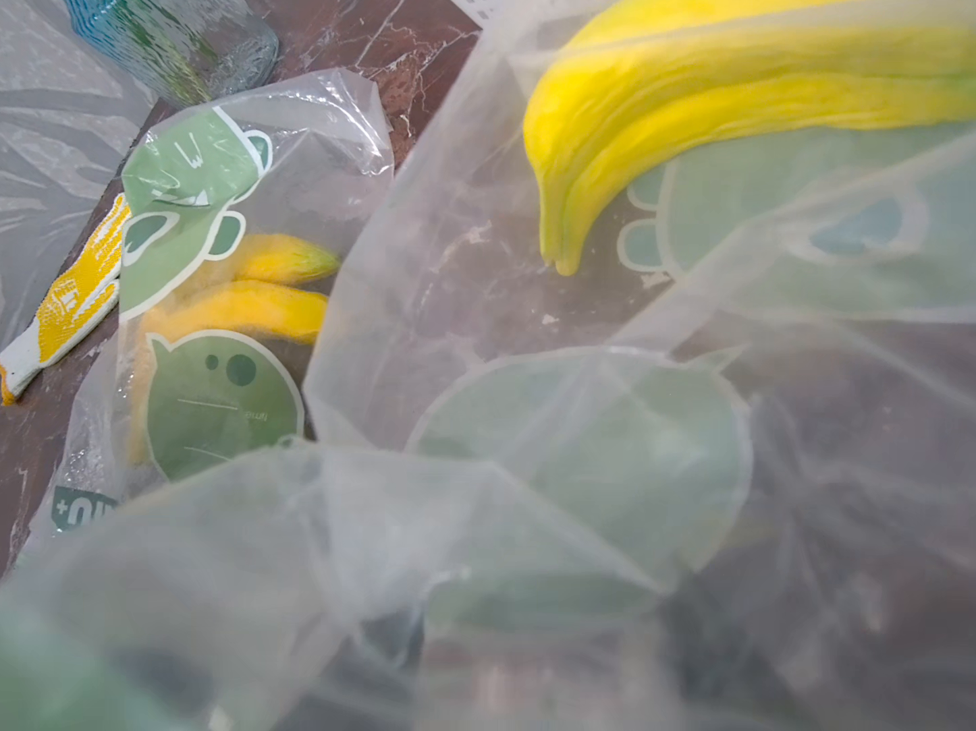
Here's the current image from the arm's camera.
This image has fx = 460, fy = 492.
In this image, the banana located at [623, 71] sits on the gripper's right.
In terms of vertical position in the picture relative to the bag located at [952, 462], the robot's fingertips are further down.
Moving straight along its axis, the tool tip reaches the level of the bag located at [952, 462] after 39 millimeters.
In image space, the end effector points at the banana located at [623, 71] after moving up.
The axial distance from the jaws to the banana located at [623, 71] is 118 millimeters.
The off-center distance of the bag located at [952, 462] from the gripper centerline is 116 millimeters right.
